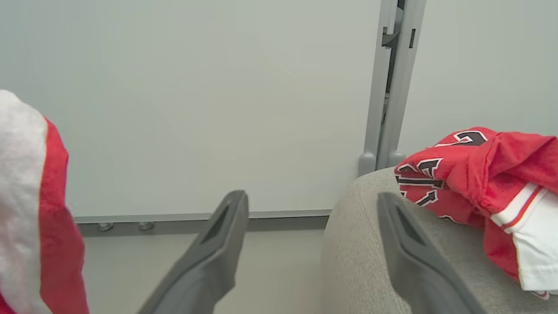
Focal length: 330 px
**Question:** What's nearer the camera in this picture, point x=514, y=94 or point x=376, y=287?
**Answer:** point x=376, y=287

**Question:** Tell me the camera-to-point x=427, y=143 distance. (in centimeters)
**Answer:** 72.9 cm

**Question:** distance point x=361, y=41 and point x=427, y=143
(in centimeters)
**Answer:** 27.9 cm

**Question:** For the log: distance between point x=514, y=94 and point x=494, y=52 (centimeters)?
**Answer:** 11.4 cm

